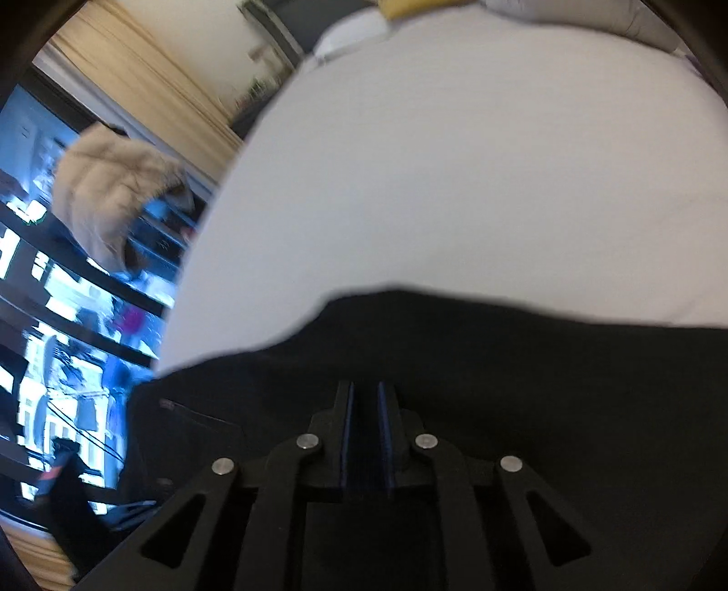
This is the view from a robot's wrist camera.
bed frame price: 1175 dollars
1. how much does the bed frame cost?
1175 dollars
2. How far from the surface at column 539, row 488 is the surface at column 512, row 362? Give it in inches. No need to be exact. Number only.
3
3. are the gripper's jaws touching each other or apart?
slightly apart
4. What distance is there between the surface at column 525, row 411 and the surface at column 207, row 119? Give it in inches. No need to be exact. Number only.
75
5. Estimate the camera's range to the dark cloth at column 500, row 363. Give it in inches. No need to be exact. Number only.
5
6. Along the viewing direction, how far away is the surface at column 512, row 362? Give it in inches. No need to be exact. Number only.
5
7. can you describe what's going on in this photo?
a gripper with two dark jaws is pointed at a black cloth or garment lying on a bed with a pale cover. there are pillows at the far end, one of them yellow. off to the left there's a beige puffy item near a curtain and a bright, bluish, cluttered area.
